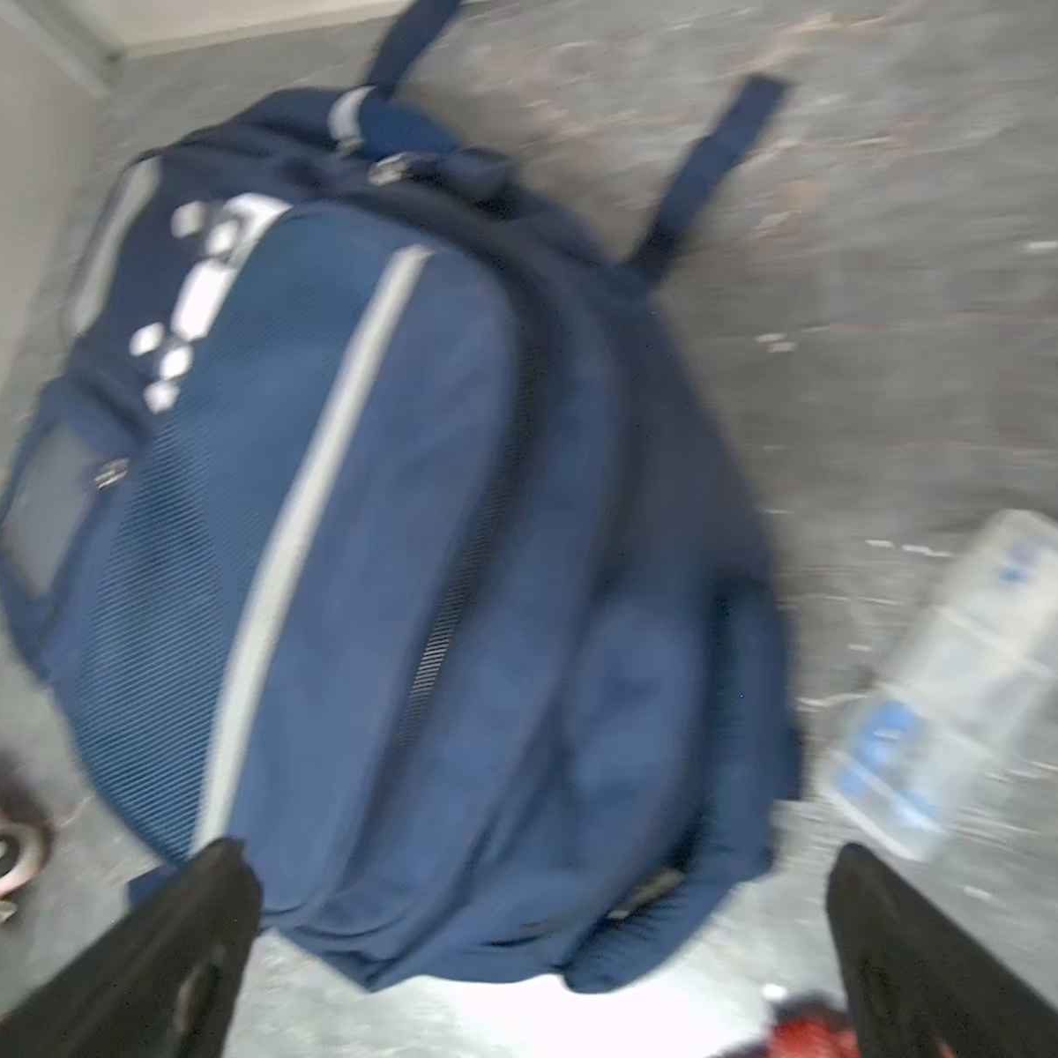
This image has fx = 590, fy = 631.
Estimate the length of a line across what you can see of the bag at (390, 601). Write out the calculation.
Physical size ≈ 49.5 cm
Edges: (376, 56), (400, 982)
Size in pixels = √((400 - 376)² + (982 - 56)²) = 926 px
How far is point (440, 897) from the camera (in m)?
0.196
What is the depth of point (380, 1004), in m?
0.291
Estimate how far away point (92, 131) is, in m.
0.610
